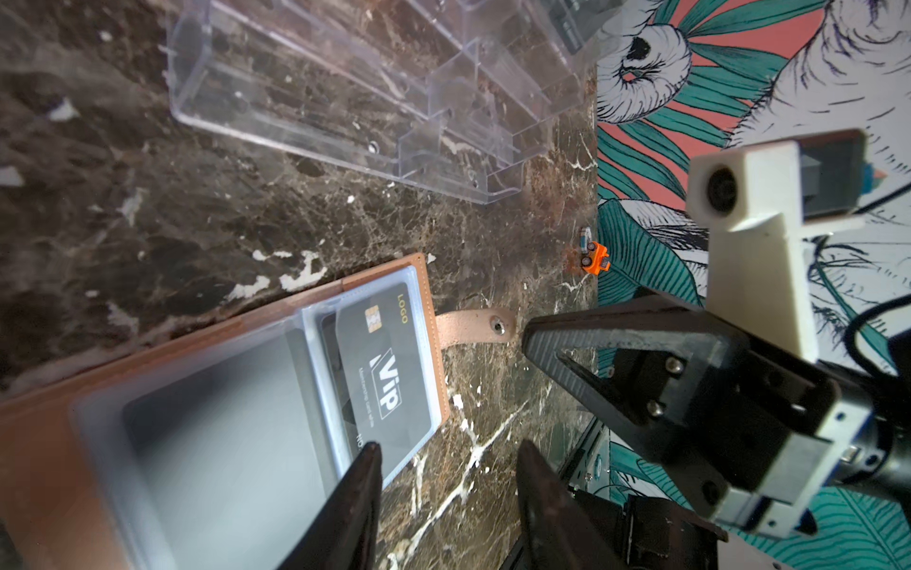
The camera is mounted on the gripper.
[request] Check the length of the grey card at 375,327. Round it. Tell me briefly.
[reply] Roughly 0.08 m.
